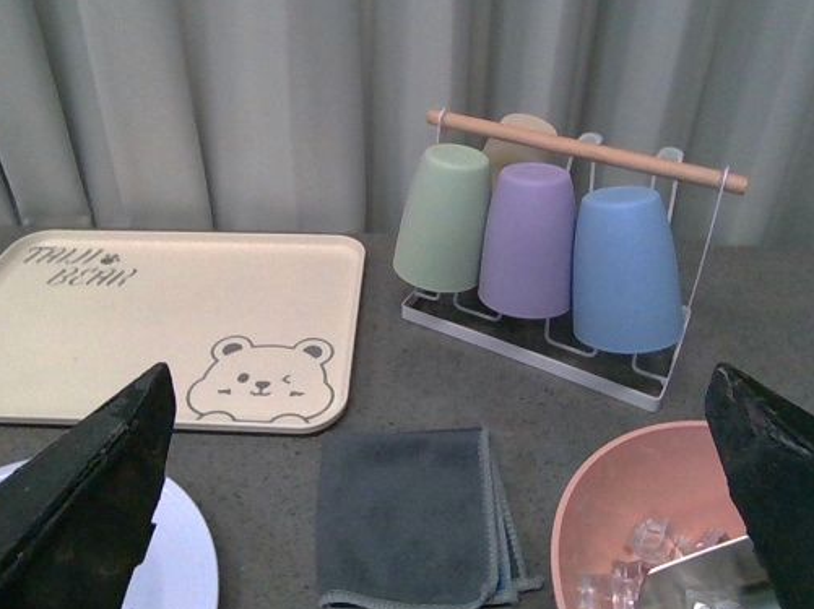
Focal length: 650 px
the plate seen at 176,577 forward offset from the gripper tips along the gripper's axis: 140 mm
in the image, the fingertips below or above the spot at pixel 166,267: below
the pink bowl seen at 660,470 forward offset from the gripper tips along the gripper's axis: 169 mm
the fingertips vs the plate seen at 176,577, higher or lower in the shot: higher
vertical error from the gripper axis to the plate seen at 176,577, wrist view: down by 278 mm
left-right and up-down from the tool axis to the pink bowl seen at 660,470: right by 151 mm and down by 223 mm
